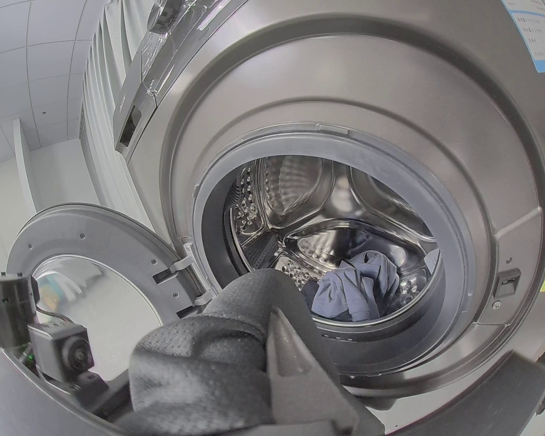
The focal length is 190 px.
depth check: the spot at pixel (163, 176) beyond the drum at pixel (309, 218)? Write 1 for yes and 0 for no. 0
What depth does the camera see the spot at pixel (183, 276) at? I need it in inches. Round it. around 11 in
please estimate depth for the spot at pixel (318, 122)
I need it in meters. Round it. around 0.11 m
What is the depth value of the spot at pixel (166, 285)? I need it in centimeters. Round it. around 26 cm
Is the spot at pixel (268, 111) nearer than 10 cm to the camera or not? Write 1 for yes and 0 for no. 0
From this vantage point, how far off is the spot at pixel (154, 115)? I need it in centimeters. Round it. around 18 cm
